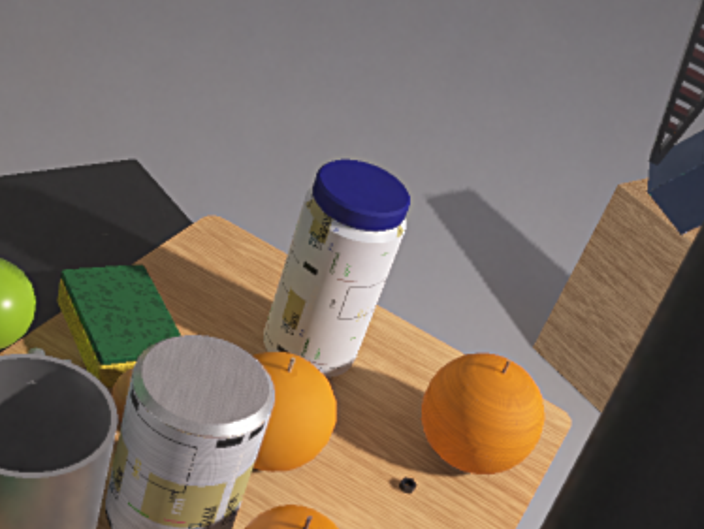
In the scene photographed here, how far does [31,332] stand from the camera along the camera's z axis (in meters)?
0.683

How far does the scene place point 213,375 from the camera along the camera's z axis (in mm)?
537

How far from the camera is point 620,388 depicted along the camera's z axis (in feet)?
0.896

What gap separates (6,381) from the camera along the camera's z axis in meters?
0.522

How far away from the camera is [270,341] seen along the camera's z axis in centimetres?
72.1

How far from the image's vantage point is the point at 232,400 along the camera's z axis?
1.726ft

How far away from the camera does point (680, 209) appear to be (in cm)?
50.4
